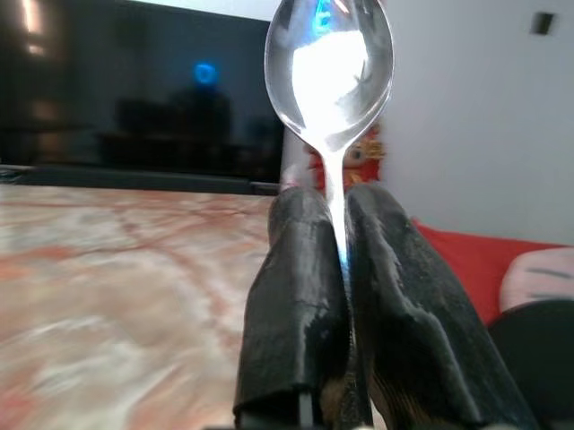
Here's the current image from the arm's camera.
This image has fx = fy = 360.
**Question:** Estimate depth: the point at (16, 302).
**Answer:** 368 mm

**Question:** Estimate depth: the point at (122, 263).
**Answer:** 470 mm

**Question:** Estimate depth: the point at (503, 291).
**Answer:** 794 mm

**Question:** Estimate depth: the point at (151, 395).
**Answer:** 275 mm

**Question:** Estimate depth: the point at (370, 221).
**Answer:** 76 mm

